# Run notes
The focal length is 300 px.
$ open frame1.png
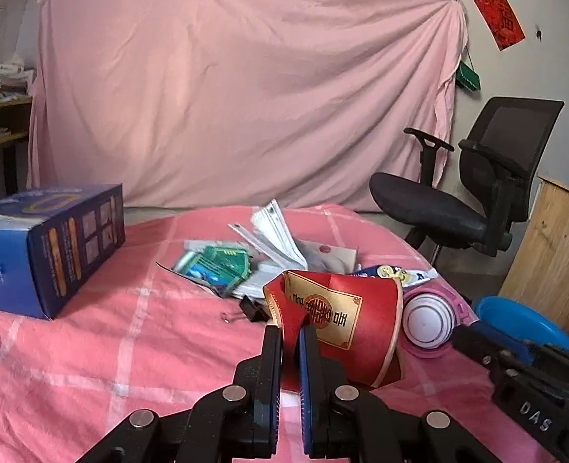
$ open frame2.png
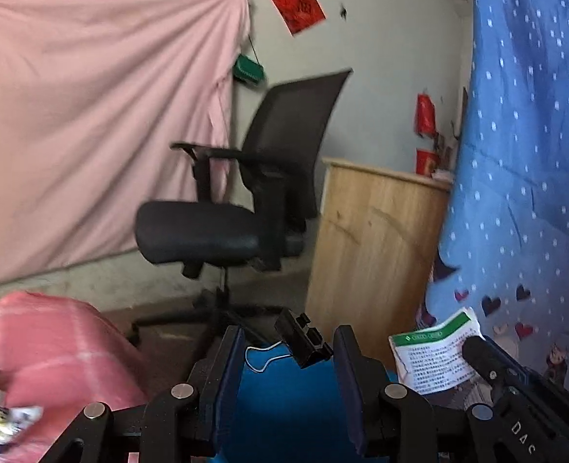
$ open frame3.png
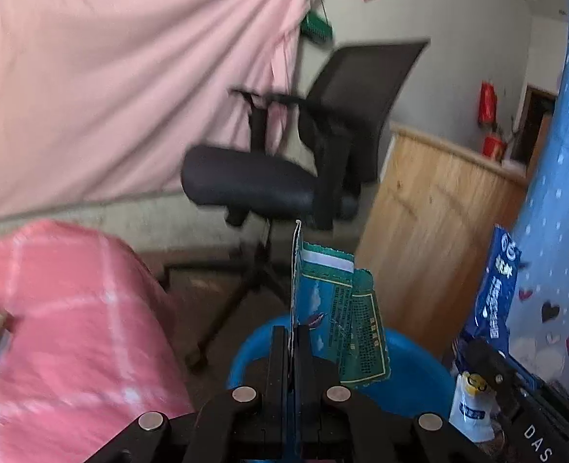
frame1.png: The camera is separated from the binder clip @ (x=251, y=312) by 22 cm.
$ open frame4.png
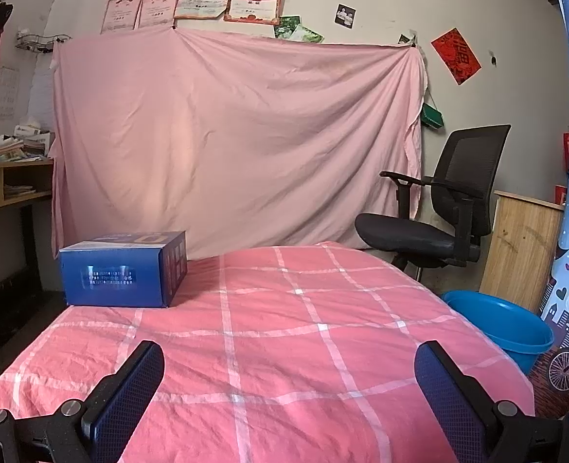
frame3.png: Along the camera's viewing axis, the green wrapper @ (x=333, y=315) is 13 cm out.
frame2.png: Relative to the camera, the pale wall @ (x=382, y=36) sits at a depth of 184 cm.
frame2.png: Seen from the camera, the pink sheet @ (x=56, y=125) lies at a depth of 79 cm.
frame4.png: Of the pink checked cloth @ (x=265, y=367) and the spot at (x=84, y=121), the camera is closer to the pink checked cloth @ (x=265, y=367).
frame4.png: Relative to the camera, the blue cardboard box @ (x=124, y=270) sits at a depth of 32 cm.
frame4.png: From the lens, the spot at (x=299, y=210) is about 144 cm away.
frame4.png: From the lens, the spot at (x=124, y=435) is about 6 cm away.
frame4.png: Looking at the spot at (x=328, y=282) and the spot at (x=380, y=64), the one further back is the spot at (x=380, y=64).
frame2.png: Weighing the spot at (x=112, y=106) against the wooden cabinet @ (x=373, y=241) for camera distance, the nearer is the wooden cabinet @ (x=373, y=241).
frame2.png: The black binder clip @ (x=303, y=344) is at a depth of 12 cm.
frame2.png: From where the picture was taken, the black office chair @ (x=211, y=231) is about 72 cm away.
